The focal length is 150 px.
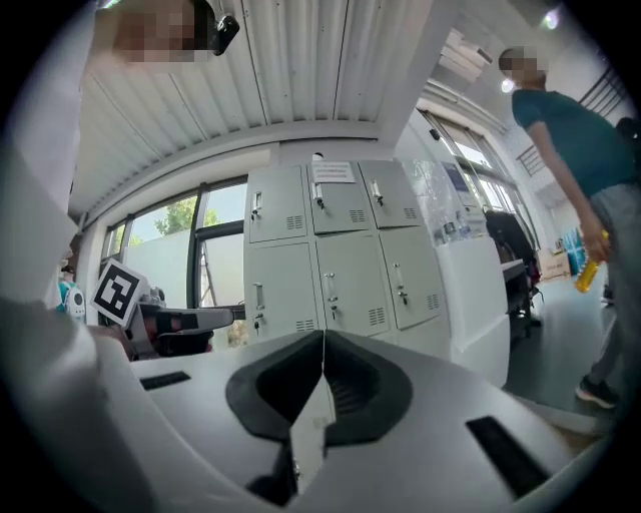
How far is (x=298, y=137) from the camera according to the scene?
1360mm

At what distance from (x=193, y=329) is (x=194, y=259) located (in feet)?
5.421

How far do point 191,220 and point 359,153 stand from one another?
6.612 feet

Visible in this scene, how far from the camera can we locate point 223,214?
1.517m

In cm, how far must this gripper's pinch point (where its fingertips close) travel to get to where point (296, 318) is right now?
50.3

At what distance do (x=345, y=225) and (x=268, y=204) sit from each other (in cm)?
37.5

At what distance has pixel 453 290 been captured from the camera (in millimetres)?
583

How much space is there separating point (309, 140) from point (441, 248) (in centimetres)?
162.2

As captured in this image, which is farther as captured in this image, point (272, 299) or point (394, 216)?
point (394, 216)

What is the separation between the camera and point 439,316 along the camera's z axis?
1.889 feet

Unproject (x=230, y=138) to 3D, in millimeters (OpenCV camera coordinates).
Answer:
(-998, -1278, 1245)

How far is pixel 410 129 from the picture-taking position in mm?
1596

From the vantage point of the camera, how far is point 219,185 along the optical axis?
1.581 metres

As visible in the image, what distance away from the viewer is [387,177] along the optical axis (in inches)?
29.67

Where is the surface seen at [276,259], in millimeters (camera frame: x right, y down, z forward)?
(-193, 10, 620)

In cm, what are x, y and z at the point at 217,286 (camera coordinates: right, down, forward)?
(-108.6, 30.5, 136.9)

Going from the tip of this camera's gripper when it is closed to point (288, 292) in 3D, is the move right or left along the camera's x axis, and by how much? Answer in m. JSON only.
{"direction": "left", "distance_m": 0.129}

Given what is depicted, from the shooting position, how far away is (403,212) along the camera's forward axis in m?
0.699

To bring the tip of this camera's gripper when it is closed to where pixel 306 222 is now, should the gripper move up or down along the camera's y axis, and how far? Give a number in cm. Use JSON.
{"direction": "up", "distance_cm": 20.4}

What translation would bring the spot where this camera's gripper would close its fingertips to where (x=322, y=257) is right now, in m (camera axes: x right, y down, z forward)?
(0.003, -0.051, 0.518)

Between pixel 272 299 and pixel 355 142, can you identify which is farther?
pixel 355 142

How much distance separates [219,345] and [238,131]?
7.409 feet

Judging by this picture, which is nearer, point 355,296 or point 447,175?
point 355,296

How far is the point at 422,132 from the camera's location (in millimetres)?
1604

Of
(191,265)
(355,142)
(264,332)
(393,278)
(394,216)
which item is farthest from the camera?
(355,142)

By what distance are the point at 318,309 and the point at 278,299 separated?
16.4 centimetres

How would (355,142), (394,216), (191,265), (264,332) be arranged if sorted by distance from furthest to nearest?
(355,142) > (191,265) > (394,216) > (264,332)
